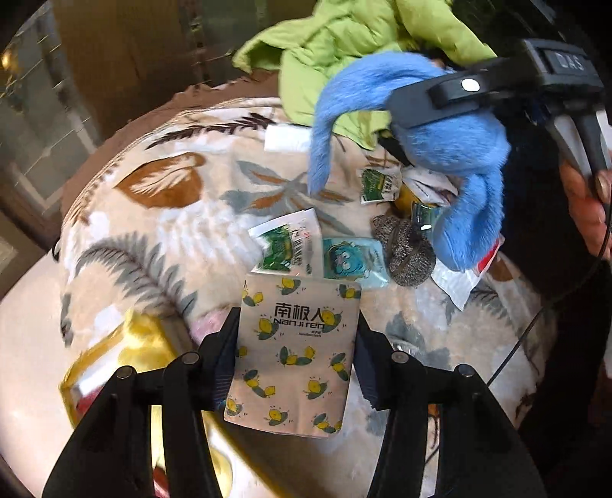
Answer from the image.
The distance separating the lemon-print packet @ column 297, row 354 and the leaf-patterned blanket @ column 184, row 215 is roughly 222 millimeters.
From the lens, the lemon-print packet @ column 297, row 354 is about 89 millimeters away.
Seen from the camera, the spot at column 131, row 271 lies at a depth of 216 millimeters.
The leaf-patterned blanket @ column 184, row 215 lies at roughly 249 millimeters from the camera.
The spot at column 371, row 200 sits 263 millimeters from the camera.
